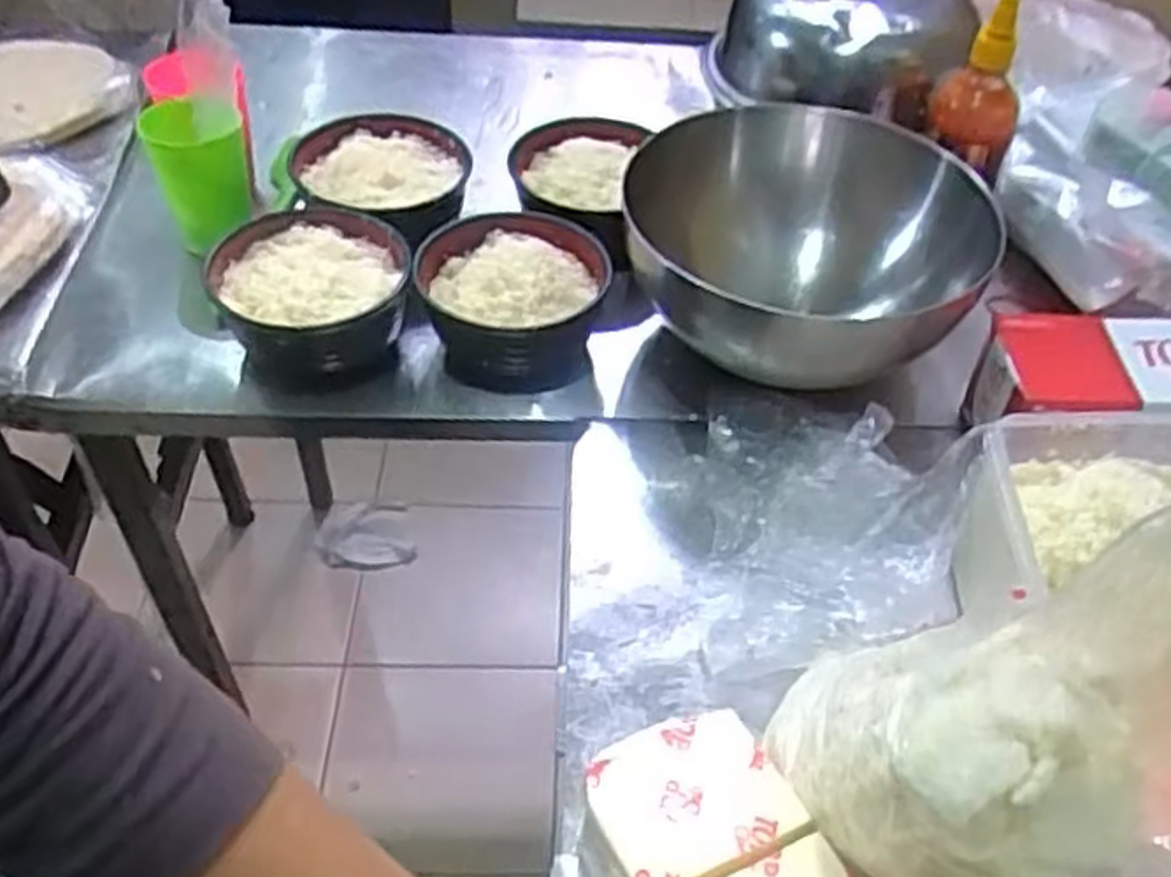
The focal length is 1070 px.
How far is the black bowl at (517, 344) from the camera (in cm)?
82.9
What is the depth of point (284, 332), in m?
0.769
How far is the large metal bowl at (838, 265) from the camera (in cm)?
80.8
